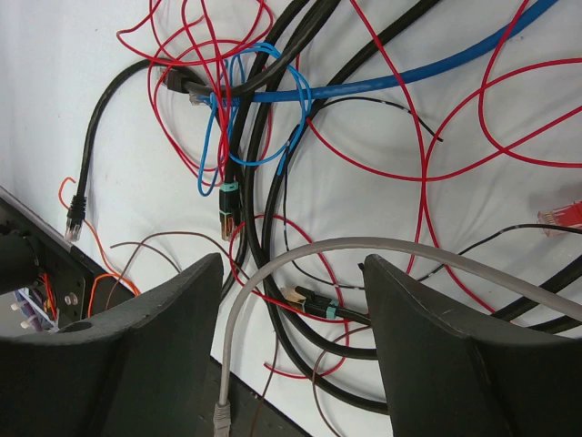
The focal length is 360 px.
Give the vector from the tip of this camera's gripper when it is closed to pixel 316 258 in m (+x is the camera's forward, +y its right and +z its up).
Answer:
(0.087, 0.016, -0.008)

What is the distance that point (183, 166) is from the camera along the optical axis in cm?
27.9

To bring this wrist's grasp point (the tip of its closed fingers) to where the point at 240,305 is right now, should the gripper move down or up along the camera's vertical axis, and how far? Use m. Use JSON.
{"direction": "down", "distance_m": 0.042}

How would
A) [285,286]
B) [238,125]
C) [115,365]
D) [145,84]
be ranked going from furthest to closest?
1. [145,84]
2. [285,286]
3. [238,125]
4. [115,365]

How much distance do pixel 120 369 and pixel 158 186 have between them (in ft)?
0.83

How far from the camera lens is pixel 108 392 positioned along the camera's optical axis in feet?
0.20

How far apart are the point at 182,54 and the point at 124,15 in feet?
0.25

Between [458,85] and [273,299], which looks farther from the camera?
[273,299]

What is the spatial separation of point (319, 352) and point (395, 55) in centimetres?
19.6

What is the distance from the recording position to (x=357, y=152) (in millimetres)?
210

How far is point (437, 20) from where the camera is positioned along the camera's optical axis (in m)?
0.18

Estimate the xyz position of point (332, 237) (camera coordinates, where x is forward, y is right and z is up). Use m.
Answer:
(0.229, 0.024, -0.010)

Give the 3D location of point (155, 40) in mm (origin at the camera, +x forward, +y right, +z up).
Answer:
(267, -106, 137)

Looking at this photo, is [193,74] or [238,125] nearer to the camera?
[238,125]

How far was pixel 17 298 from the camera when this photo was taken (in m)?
0.46

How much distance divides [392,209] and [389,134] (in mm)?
43

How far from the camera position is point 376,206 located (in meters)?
0.21

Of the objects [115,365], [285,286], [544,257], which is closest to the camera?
[115,365]

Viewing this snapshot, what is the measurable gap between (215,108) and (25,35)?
0.898 feet

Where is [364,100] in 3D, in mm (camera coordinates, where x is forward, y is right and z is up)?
(201, 39, 68)

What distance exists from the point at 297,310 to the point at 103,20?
28.1cm

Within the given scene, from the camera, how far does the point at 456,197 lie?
0.620 ft

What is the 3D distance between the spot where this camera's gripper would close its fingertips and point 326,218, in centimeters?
8.4

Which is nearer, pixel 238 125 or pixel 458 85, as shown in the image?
pixel 458 85

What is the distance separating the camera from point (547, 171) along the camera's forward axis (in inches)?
6.57

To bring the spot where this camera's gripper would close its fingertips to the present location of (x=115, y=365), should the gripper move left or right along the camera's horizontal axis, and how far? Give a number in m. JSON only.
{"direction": "left", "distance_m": 0.030}

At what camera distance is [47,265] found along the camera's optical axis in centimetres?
39.0
